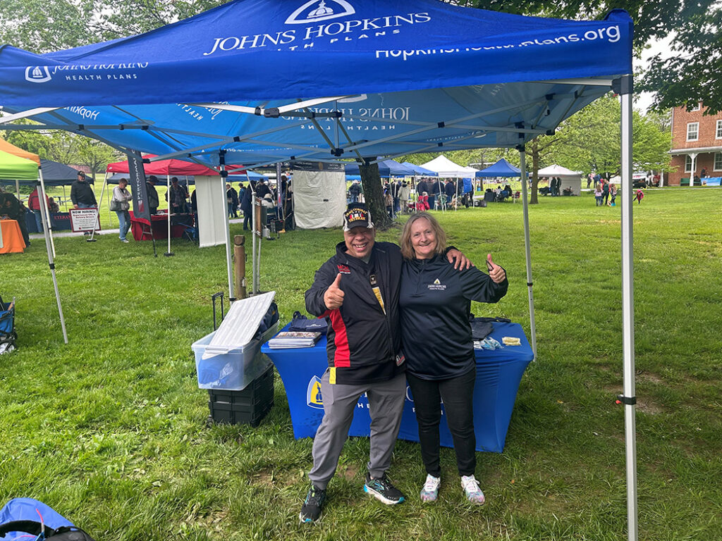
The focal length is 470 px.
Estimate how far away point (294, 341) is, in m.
3.404
